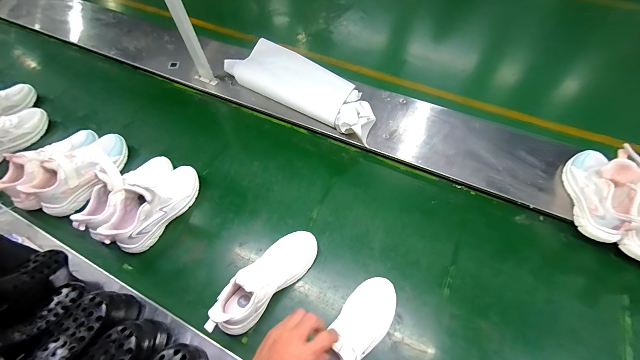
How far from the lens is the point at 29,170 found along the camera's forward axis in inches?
26.49

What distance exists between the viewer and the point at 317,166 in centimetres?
75.9

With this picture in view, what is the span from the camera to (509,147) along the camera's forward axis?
0.747 metres

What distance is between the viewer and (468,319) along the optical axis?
568mm

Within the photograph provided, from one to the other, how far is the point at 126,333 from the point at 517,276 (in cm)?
77.7

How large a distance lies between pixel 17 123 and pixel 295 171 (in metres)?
0.840

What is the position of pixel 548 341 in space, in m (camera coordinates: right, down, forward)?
(0.460, 0.324, 0.553)

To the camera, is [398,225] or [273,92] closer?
[398,225]

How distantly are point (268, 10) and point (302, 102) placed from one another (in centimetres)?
211.7

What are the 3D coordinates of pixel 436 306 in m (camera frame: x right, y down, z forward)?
(0.248, 0.269, 0.585)

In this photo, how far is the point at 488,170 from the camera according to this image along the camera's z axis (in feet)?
2.320

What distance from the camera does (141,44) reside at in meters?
0.963

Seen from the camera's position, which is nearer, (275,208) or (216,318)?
(216,318)

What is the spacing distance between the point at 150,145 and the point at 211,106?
22.1 centimetres

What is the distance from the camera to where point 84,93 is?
0.997 metres

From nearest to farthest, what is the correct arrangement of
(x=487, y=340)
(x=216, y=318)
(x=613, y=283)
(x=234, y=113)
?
(x=216, y=318) → (x=487, y=340) → (x=613, y=283) → (x=234, y=113)

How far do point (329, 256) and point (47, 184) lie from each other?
2.409 ft

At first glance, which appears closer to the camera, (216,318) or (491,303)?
(216,318)

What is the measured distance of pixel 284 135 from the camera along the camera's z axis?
810mm

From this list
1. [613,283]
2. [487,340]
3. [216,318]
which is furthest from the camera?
[613,283]

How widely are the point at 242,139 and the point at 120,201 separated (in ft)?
1.103

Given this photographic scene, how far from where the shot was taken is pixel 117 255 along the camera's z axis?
0.657m

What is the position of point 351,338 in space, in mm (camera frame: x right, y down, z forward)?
(57, 284, 491)
